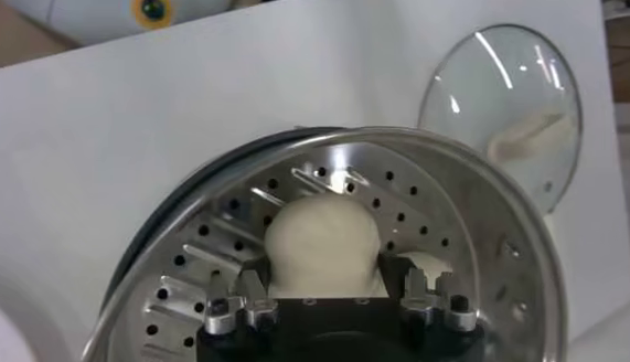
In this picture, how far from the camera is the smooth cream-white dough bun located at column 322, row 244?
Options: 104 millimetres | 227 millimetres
227 millimetres
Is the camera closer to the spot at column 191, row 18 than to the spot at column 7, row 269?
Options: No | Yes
No
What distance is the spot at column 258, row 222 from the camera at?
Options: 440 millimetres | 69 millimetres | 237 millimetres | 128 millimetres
237 millimetres
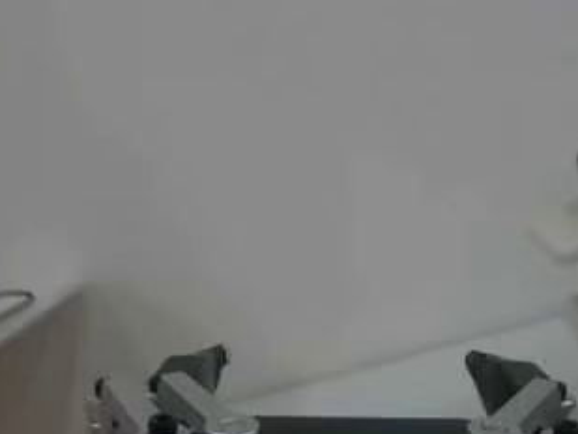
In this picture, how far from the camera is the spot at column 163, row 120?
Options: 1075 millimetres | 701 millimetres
701 millimetres
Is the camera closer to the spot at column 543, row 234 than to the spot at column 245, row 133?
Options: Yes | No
Yes
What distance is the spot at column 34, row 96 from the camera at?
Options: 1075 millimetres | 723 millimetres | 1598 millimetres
723 millimetres
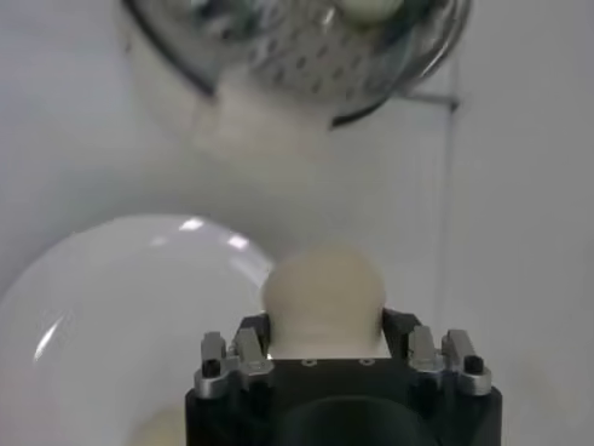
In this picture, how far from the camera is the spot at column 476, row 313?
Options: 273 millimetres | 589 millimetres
589 millimetres
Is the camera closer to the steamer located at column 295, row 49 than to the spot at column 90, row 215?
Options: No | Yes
Yes
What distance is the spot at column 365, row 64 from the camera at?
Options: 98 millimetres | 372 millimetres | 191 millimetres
372 millimetres
